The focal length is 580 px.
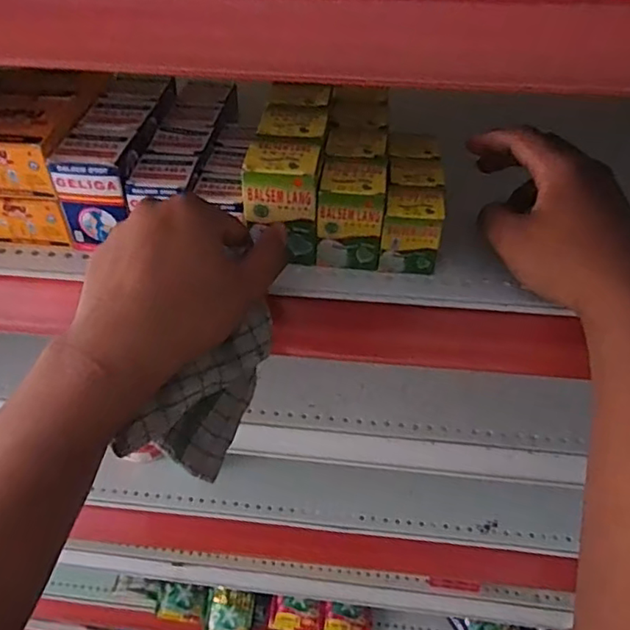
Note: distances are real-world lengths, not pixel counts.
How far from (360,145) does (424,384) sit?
26.0 centimetres

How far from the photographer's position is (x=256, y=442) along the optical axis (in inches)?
21.22

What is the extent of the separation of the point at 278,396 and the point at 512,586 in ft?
1.342

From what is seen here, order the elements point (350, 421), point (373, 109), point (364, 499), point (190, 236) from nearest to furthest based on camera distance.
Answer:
point (190, 236) < point (373, 109) < point (350, 421) < point (364, 499)

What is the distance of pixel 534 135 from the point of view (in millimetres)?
382

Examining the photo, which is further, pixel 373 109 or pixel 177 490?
pixel 177 490

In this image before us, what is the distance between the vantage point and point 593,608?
297 mm

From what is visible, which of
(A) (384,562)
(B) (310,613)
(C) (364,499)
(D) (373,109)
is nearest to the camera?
(D) (373,109)

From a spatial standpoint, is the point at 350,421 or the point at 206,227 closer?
the point at 206,227

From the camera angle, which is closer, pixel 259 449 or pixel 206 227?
pixel 206 227

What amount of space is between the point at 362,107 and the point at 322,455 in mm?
307

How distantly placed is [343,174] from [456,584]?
1.880 feet

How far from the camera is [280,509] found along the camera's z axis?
0.622 m

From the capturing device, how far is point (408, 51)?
0.256m

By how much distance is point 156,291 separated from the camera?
0.291m

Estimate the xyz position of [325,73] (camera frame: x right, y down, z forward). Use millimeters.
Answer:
(4, -106, 263)

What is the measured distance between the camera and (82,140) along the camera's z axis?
1.265 feet

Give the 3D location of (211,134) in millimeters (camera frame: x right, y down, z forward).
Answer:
(-75, -129, 420)

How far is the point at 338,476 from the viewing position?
0.629 meters

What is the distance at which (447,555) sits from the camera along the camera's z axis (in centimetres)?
71.3

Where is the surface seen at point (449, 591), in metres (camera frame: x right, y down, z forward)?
(0.171, 0.352, 0.738)

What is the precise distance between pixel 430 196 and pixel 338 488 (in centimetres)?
36.4
